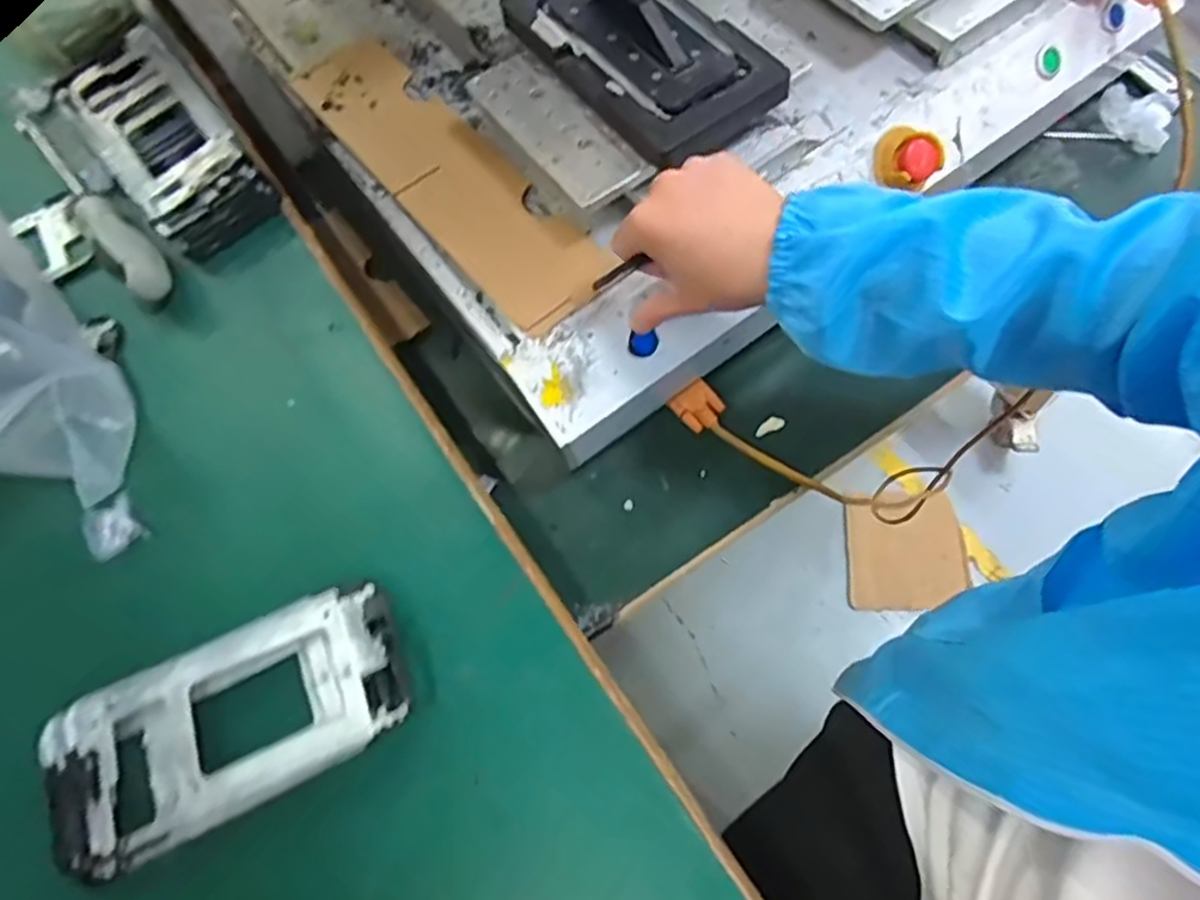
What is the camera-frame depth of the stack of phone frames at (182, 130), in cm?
48.9
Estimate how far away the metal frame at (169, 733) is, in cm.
34.7
